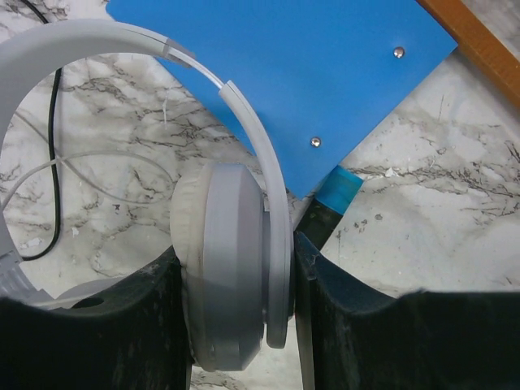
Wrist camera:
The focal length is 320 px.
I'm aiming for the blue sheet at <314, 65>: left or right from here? right
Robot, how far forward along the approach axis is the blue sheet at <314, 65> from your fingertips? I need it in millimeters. 150
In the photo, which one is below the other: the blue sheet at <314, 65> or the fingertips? the fingertips
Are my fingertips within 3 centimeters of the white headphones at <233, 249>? no
